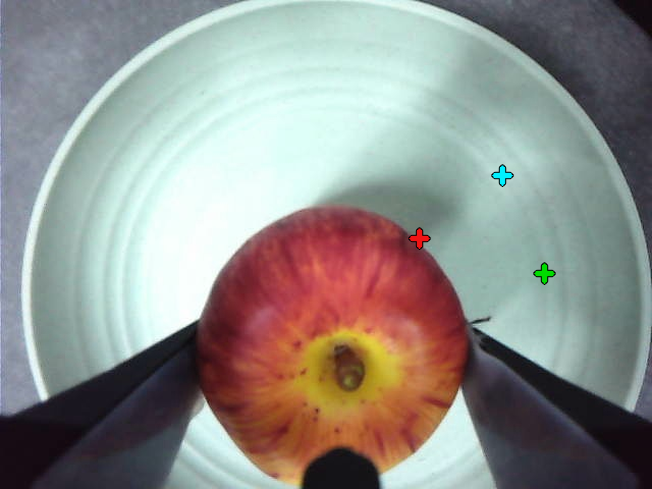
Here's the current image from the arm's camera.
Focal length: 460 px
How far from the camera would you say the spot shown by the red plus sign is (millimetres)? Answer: around 165 mm
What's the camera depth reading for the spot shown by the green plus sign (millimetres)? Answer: around 163 mm
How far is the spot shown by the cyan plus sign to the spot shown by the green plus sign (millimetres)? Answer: around 38 mm
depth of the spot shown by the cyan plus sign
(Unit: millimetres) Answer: around 155 mm
